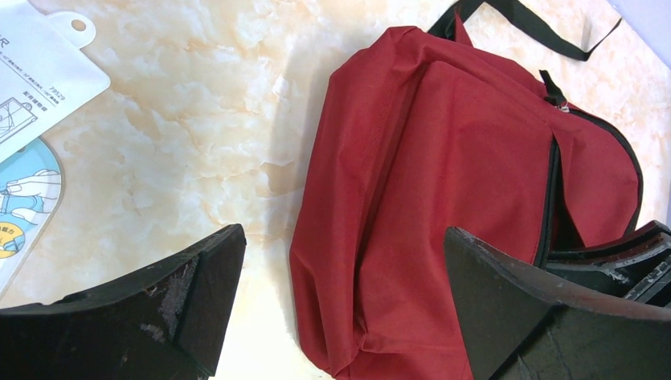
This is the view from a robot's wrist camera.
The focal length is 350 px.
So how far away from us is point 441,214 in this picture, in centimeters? roughly 28.5 cm
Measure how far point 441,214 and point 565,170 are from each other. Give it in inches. roughly 5.3 in
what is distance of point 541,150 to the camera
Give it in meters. roughly 0.311 m
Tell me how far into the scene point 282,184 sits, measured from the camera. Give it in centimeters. roughly 30.3 cm
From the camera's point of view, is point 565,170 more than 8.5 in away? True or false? true
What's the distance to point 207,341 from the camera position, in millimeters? roughly 111 mm
